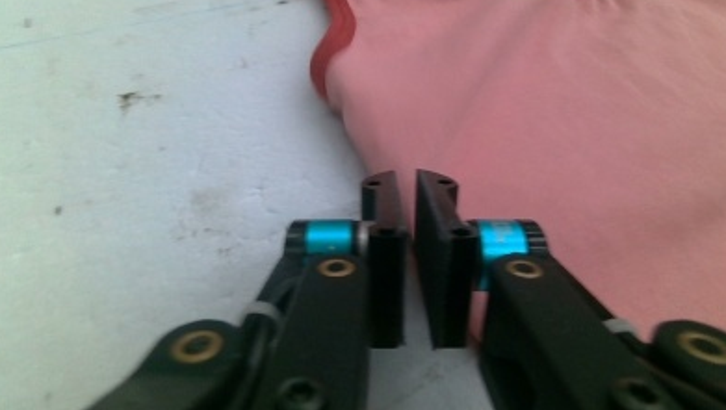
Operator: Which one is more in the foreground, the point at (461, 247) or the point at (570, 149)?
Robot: It's the point at (461, 247).
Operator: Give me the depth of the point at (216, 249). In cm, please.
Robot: Depth: 11.2 cm.
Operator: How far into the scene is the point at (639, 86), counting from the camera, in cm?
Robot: The point at (639, 86) sits about 16.2 cm away.
